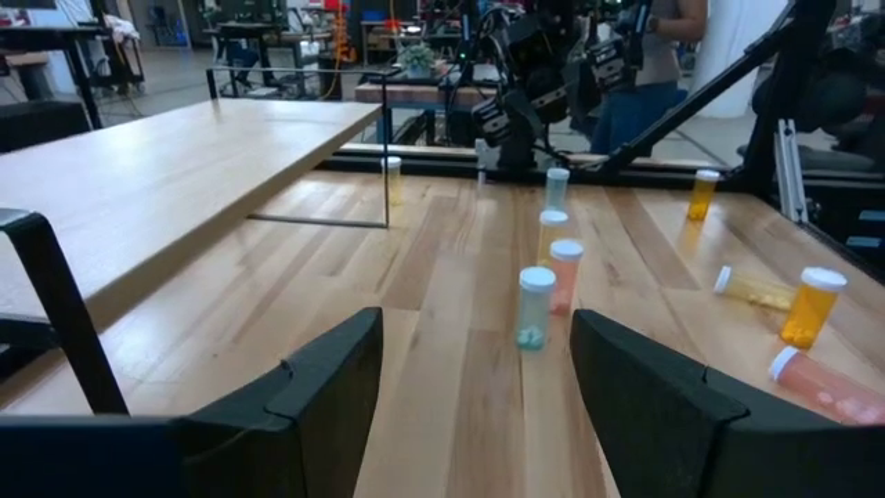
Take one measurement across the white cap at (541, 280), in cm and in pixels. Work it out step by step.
Actual size: about 2.5 cm
Edge pixels: (520, 280), (555, 280)
Apparent size = 555 - 520 = 35 px
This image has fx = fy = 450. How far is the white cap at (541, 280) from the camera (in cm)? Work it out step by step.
Depth = focal length * actual size / apparent size = 450 * 2.5 / 35 = 32.1 cm
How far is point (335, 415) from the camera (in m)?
0.070
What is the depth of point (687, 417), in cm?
6.6
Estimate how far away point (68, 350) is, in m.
0.144
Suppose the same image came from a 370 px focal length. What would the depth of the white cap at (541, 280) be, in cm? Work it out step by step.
Depth = focal length * actual size / apparent size = 370 * 2.5 / 35 = 26.4 cm
